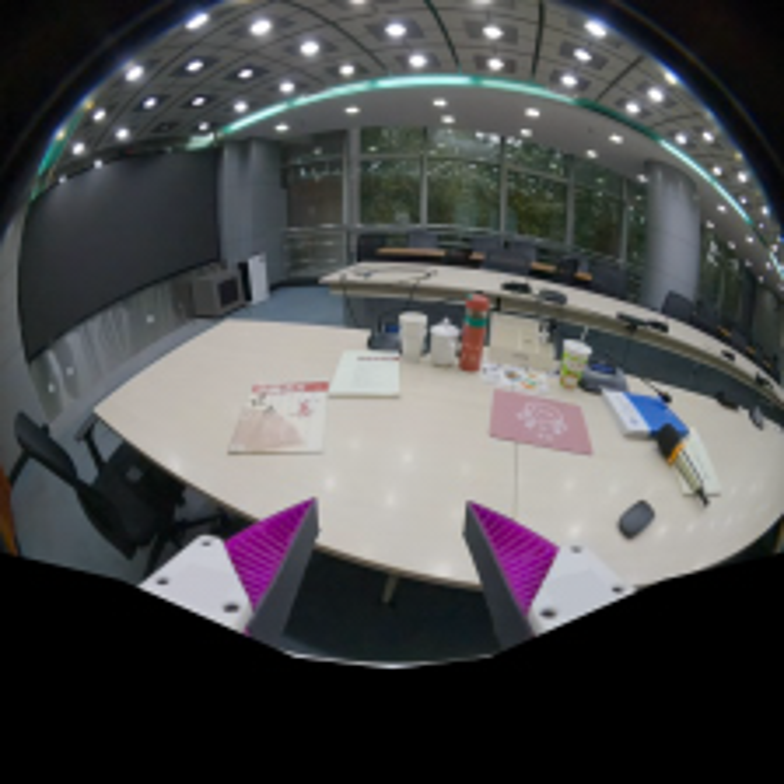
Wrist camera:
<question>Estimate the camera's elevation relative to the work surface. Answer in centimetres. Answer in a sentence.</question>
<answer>The camera is 42.4 centimetres above the work surface.</answer>
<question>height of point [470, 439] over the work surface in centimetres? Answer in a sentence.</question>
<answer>Measured up from the work surface, point [470, 439] is at 0.0 centimetres.</answer>
